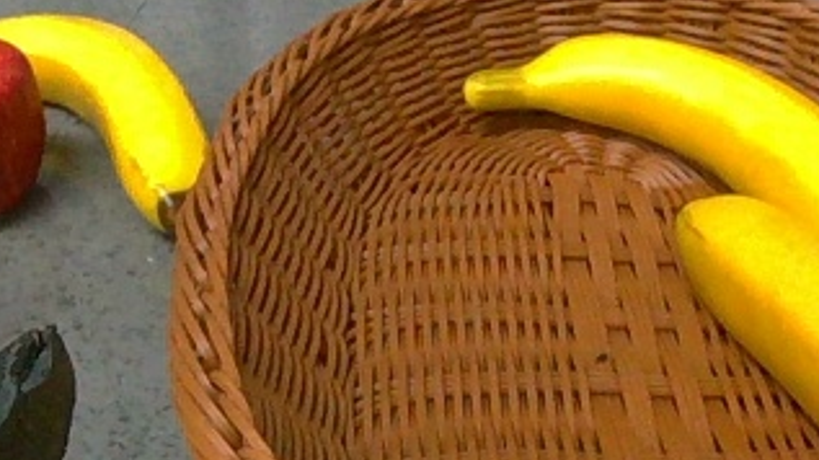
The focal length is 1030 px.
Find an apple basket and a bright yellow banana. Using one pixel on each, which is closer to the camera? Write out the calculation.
Apple basket: at (479, 435), depth ≈ 28.4 cm
Bright yellow banana: at (99, 68), depth ≈ 41.8 cm
Comparison: 28.4 < 41.8
Answer: apple basket
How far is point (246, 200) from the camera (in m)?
0.30
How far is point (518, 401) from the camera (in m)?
0.29
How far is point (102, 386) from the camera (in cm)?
31.3
